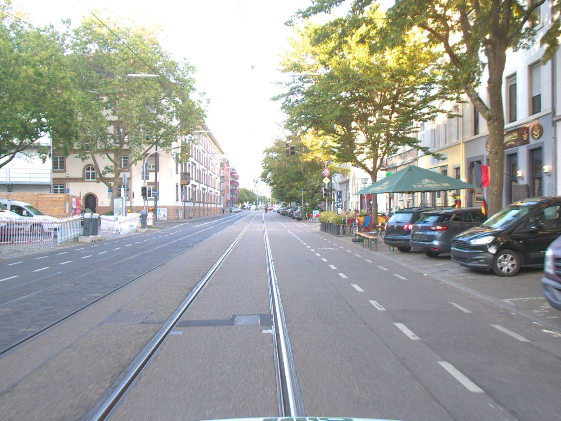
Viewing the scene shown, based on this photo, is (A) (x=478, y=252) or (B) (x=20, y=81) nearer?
(A) (x=478, y=252)

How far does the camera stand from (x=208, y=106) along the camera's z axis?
58.9m

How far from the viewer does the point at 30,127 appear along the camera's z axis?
2491cm

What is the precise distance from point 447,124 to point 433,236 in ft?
59.4

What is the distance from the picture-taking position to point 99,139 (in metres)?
54.6

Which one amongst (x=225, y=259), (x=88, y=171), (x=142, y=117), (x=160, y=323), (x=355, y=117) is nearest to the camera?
(x=160, y=323)

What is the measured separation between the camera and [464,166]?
30.4 metres

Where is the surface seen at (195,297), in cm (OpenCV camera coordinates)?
(-149, 146, 998)

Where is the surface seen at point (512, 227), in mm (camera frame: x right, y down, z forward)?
(5267, 376, 12892)

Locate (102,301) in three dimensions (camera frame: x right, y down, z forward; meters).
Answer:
(-3.02, 1.46, 9.58)

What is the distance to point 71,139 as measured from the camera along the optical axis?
28.6 m

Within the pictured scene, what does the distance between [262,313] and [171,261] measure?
29.5 feet

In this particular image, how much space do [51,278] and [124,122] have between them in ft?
165

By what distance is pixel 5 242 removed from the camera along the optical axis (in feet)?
62.7

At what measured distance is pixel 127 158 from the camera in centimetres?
6596

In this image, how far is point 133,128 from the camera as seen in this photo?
65.8 meters

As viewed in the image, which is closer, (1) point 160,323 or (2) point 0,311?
(1) point 160,323

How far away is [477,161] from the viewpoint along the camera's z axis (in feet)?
95.6

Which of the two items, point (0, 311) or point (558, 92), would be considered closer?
point (0, 311)

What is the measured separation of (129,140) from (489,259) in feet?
192

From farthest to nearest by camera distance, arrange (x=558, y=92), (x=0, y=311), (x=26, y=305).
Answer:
(x=558, y=92) > (x=26, y=305) > (x=0, y=311)

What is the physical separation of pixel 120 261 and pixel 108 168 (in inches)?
2031

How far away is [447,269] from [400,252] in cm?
523
